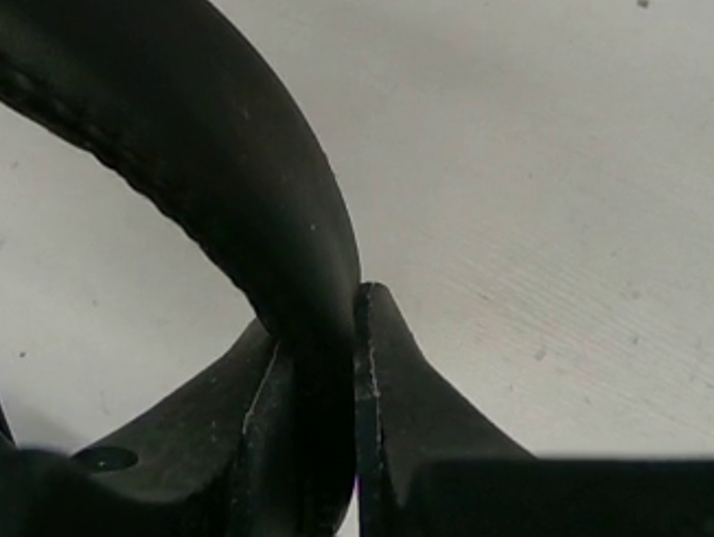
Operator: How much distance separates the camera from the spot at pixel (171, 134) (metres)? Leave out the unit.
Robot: 0.088
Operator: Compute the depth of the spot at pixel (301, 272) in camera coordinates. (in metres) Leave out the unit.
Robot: 0.102
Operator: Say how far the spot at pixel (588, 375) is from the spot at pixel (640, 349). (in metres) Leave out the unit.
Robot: 0.029
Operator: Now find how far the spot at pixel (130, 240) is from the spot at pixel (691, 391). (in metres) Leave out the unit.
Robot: 0.300
